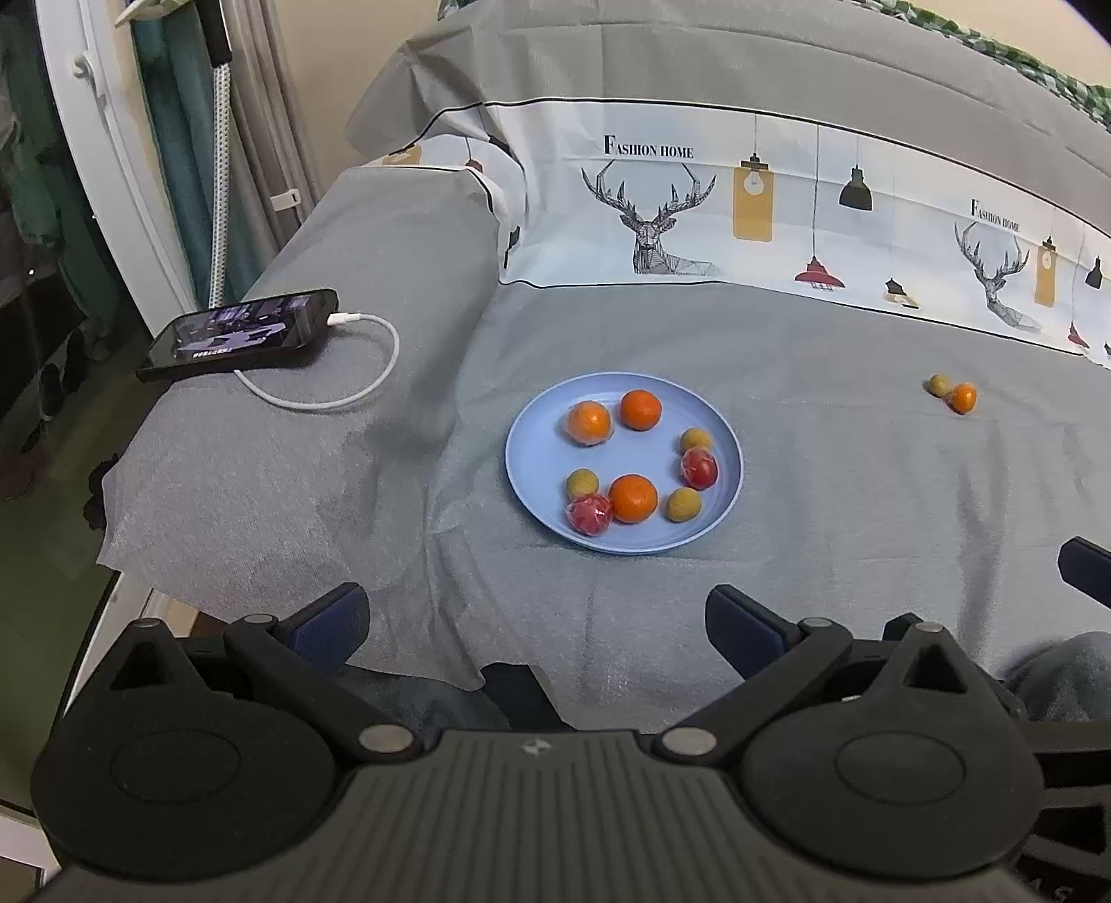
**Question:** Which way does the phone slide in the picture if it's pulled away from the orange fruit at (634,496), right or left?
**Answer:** left

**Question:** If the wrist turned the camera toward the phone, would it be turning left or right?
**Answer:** left

